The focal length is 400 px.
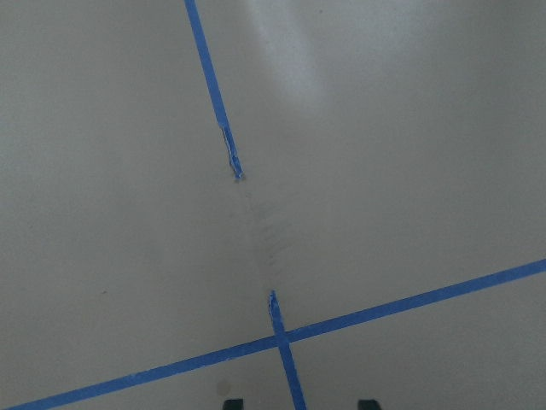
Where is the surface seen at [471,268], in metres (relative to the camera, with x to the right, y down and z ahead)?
(0.172, 0.053, 0.344)

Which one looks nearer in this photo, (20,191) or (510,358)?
(510,358)

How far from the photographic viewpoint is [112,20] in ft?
1.29

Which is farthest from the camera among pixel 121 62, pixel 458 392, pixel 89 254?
pixel 121 62

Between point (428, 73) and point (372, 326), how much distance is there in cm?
23.6

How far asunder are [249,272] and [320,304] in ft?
0.22

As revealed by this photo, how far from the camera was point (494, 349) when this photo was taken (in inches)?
13.15

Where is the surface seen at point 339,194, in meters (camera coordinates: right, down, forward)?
(0.060, -0.012, 0.359)

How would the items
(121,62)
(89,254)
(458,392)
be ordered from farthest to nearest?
(121,62), (89,254), (458,392)

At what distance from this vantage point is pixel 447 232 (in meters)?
0.35

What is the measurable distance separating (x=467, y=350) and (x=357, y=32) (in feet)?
1.00

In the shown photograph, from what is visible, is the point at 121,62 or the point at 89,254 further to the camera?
the point at 121,62

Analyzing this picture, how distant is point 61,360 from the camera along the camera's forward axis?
351 millimetres

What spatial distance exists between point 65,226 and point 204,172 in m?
0.14

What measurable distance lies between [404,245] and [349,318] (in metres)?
0.08

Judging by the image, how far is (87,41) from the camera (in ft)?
1.28

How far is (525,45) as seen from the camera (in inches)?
14.52

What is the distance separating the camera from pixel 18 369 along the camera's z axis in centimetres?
35.2

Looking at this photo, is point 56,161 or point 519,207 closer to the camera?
point 519,207

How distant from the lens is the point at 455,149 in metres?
0.36

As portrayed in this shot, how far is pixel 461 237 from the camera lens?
13.70 inches

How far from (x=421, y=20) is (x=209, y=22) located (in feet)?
0.67

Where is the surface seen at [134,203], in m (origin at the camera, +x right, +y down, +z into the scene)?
(-0.128, -0.003, 0.367)
